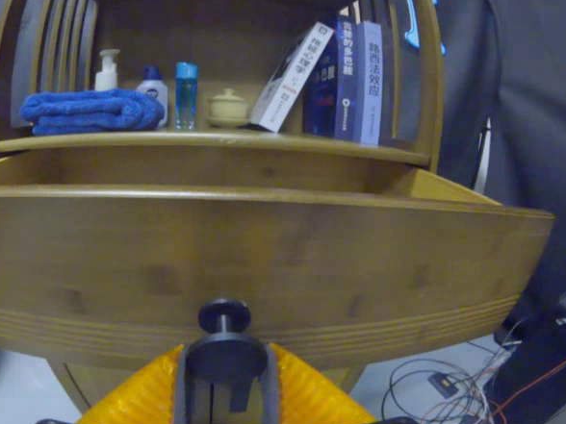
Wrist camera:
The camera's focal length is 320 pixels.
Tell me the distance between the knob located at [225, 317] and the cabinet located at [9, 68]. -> 15.7 inches
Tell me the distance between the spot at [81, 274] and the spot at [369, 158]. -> 12.9 inches
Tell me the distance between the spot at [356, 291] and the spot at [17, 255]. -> 7.4 inches
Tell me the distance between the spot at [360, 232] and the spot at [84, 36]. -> 27.0 inches
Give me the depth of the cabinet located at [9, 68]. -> 8.9 inches
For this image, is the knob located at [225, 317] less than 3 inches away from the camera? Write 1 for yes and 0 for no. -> 0
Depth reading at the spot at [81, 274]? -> 5.2 inches
